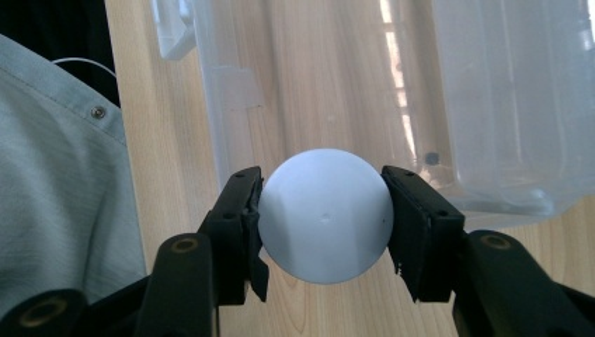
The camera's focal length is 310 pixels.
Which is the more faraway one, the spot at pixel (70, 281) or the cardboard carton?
cardboard carton not visible

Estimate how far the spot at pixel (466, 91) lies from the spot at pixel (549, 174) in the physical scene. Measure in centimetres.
10.0

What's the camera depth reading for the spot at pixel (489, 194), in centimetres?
25.5

